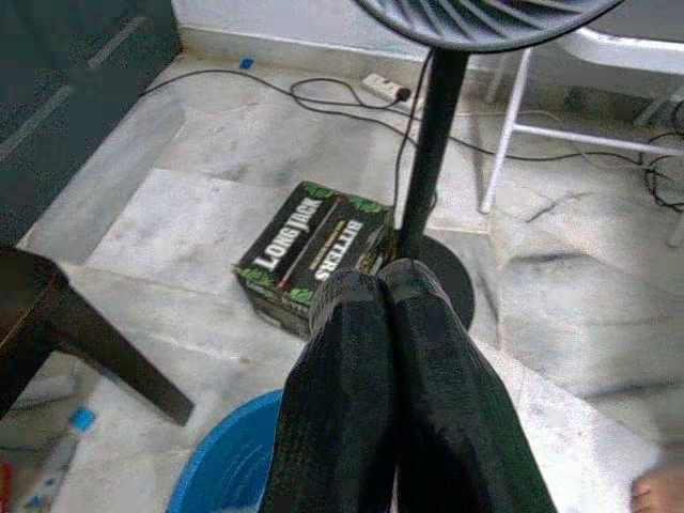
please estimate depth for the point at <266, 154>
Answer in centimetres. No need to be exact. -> It's about 101 cm away.
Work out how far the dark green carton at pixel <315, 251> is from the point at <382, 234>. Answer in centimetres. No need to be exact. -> I get 11 cm.
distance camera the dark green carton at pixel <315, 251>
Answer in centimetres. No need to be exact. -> It's 70 cm away.
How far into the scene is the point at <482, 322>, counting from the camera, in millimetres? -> Roughly 795 mm from the viewpoint.
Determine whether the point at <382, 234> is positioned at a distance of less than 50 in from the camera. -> Yes
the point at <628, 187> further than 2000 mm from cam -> No
